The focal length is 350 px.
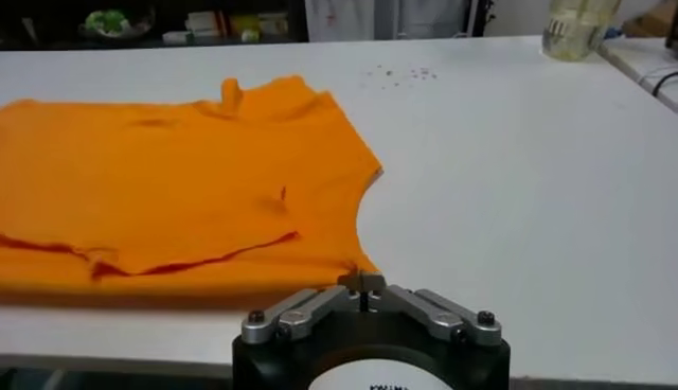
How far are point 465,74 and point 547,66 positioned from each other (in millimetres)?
130

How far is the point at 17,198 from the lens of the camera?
35.6 cm

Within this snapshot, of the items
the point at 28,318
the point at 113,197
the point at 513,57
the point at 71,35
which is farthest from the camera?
the point at 71,35

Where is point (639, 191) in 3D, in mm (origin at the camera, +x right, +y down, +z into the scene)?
(274, -7, 321)

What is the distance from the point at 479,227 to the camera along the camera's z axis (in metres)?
0.299

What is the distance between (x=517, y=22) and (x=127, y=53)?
1806 millimetres

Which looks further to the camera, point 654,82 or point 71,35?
point 71,35

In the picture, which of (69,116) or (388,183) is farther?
(69,116)

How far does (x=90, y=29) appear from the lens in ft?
5.672

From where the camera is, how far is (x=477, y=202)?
0.321 m

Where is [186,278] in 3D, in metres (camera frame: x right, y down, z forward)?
(-0.117, 0.060, 0.263)

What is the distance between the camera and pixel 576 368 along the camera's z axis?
209 millimetres

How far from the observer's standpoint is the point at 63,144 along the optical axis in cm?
43.2

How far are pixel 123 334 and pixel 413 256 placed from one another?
0.217m

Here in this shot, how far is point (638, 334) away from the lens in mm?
223

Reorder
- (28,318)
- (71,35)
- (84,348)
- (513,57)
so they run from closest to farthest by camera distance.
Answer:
(84,348), (28,318), (513,57), (71,35)

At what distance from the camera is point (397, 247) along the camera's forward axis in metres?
0.288

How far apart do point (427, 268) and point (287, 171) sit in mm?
177

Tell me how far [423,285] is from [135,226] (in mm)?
256

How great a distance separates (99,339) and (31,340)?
4.8 cm

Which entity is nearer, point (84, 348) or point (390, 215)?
point (84, 348)

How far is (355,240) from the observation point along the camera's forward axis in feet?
0.958

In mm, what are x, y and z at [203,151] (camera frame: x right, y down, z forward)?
(-162, -56, 408)
